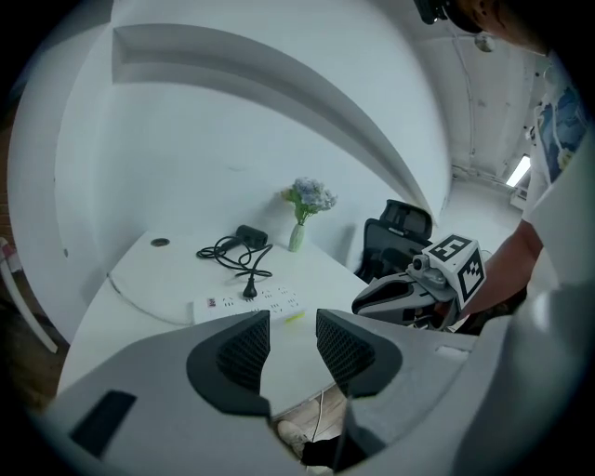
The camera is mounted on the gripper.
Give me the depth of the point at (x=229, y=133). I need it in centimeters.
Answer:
43.2
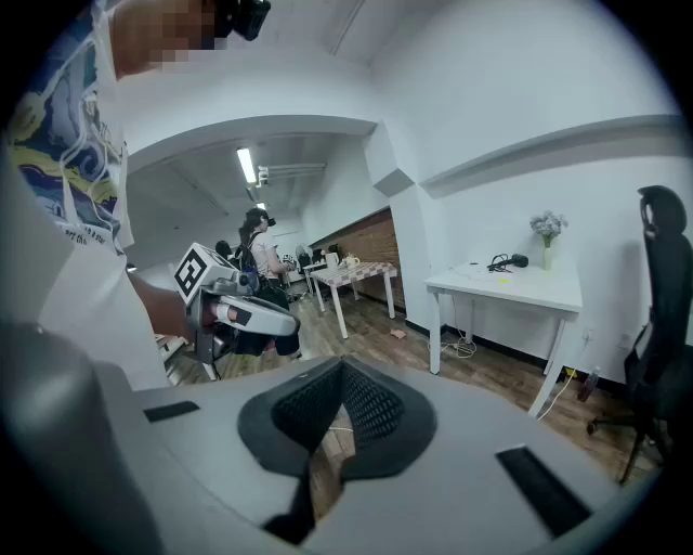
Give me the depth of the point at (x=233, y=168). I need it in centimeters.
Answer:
278.9
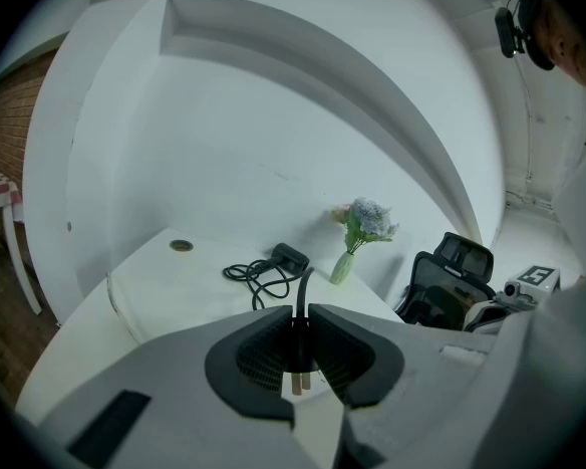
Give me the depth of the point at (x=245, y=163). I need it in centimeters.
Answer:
44.5
